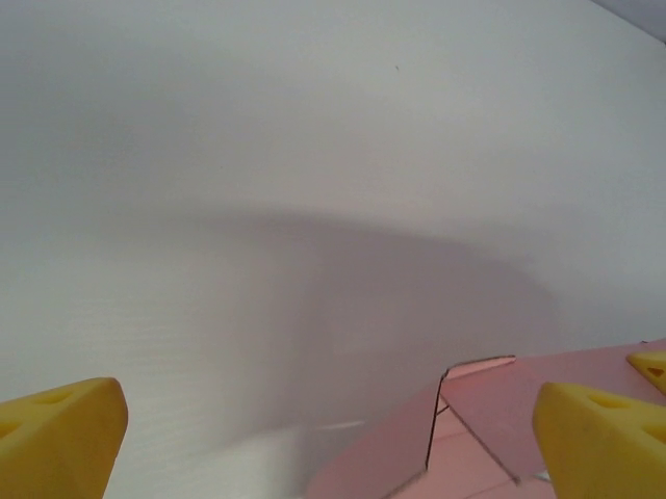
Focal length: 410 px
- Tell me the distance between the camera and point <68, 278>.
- Approx. 18.0cm.
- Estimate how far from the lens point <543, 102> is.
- Approx. 41.3cm.
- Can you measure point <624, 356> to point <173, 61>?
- Approx. 29.6cm.
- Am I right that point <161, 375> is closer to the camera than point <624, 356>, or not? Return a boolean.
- True
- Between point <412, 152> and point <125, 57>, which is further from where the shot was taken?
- Point <412, 152>.
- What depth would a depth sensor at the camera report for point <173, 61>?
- Approx. 22.1cm.
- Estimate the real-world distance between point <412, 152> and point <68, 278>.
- Approx. 23.4cm.
